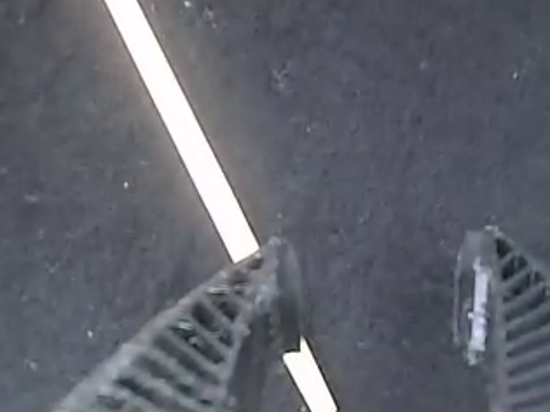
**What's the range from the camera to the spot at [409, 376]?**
9.2 cm

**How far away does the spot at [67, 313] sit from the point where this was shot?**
9.2 cm

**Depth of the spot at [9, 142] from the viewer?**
9.5 cm

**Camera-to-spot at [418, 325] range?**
9.2 cm

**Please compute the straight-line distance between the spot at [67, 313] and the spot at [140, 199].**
1.5 cm

